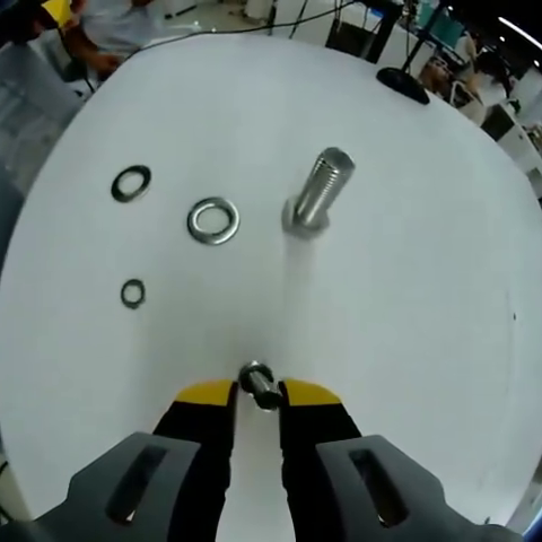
Explaining to a person looking back at the camera: is the small washer at 142,169 on their left or right relative to the large bolt at 305,219?
Right.
Does a tool sliding straight from the large bolt at 305,219 to the small washer at 142,169 move toward the image's right edge?
No.
